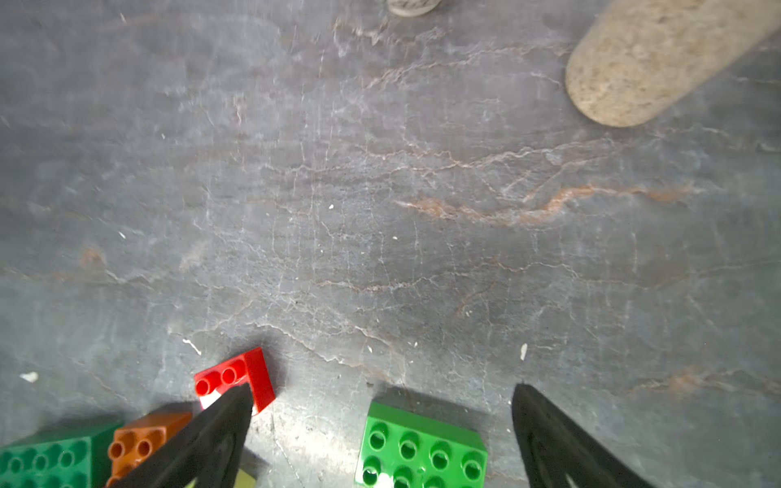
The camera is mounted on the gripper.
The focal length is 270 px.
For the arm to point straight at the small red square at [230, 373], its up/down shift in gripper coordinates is 42 millimeters down.
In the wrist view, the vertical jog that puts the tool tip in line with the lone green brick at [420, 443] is 63 millimeters down.
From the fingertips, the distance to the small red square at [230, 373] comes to 107 millimeters.
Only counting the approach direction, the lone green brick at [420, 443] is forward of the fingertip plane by 22 millimeters.
